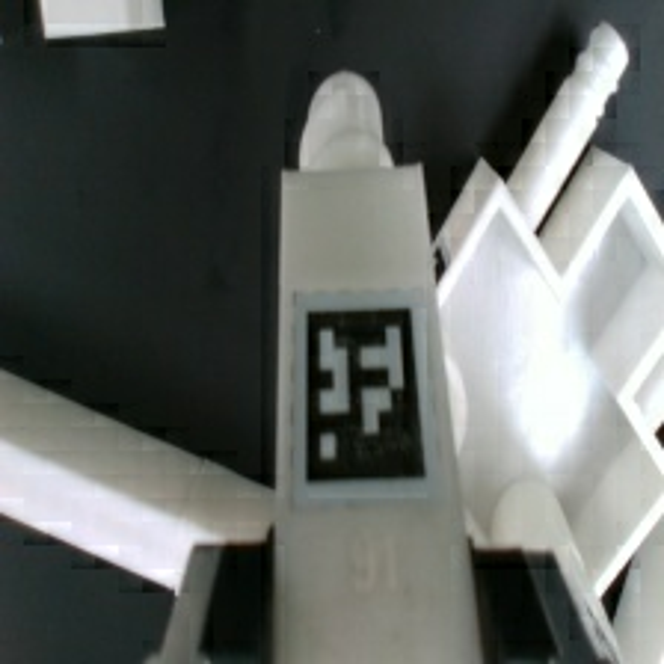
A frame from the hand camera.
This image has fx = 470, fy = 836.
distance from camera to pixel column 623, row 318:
19.0 cm
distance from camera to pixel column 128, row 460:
20.9 cm
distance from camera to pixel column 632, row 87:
18.0 cm
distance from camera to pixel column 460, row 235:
17.3 cm
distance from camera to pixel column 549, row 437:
20.9 cm
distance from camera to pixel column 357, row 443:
7.3 cm
